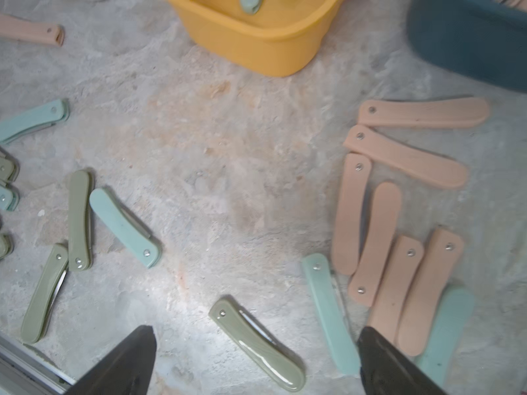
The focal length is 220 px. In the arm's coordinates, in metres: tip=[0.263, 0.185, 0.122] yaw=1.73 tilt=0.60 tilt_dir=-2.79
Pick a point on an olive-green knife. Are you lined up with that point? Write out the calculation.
Olive-green knife: pixel (256, 345)
Spot straight below the gripper: (271, 281)
Gap right in the picture ≈ -0.014 m
Gap up in the picture ≈ -0.054 m
Picture right, in the arm's axes = (cos(yaw), sin(yaw)) = (cos(1.73), sin(1.73)) = (-0.159, 0.987)
Picture up, in the arm's axes = (-sin(yaw), cos(yaw)) = (-0.987, -0.159)
Move = gap right × picture right + gap up × picture up = -0.014 × (-0.159, 0.987) + (-0.054) × (-0.987, -0.159) = (0.056, -0.005) m
Goal = tip + move = (0.263, 0.185) + (0.056, -0.005) = (0.319, 0.180) m
Distance to move = √(0.056² + (-0.005)²) = 0.056 m
Lined up (within 0.02 m)? 0.056 ≥ 0.02, so no
